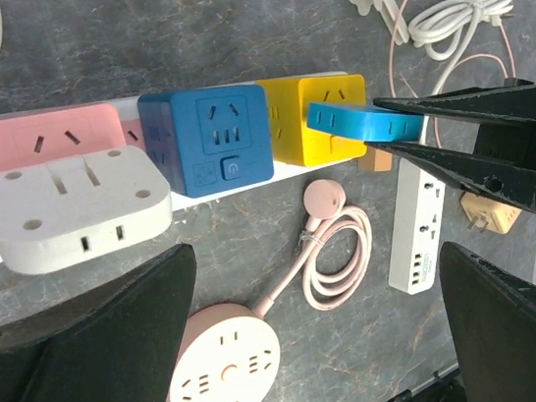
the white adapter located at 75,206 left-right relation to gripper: Left
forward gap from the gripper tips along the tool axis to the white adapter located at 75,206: 2.4 centimeters
